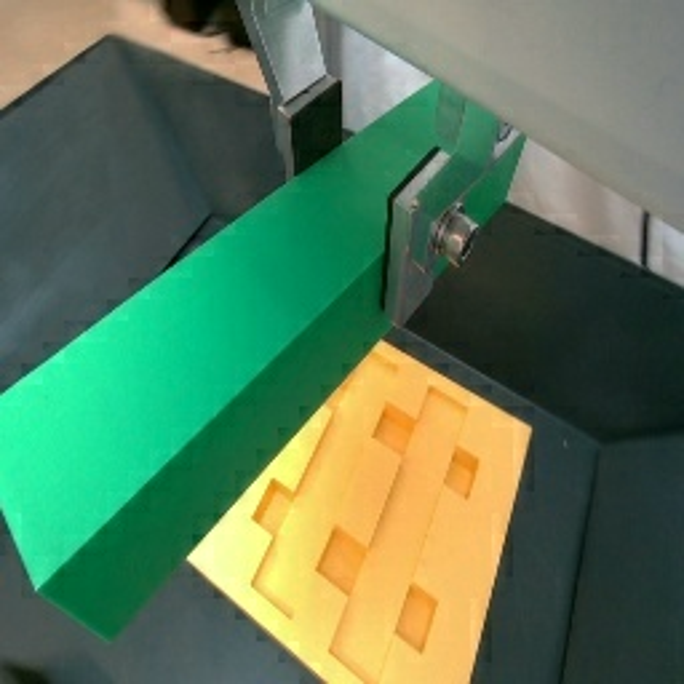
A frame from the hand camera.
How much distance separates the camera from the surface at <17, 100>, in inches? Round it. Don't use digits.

eighteen inches

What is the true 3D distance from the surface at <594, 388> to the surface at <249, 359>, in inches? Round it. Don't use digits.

seventeen inches

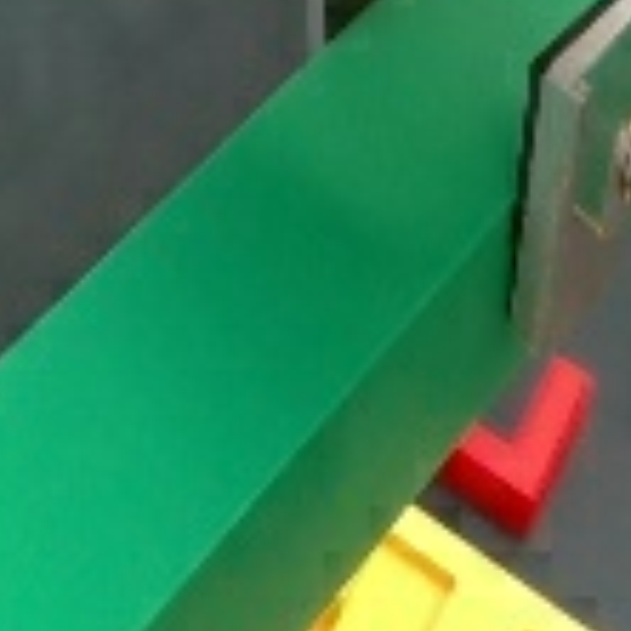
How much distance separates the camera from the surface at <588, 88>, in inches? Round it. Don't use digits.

five inches

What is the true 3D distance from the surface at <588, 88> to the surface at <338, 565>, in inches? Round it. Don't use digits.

three inches

